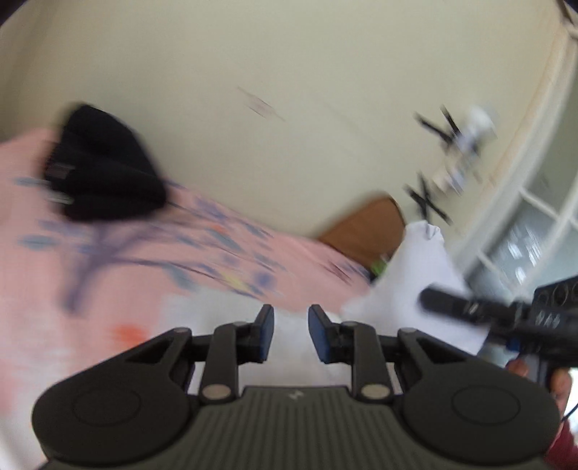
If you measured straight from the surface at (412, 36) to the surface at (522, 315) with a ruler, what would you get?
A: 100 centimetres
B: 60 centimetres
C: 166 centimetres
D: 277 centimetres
B
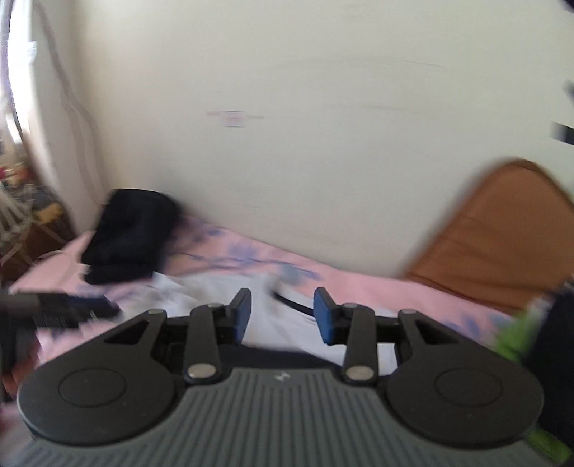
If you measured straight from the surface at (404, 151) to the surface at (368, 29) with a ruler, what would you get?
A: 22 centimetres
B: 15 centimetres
B
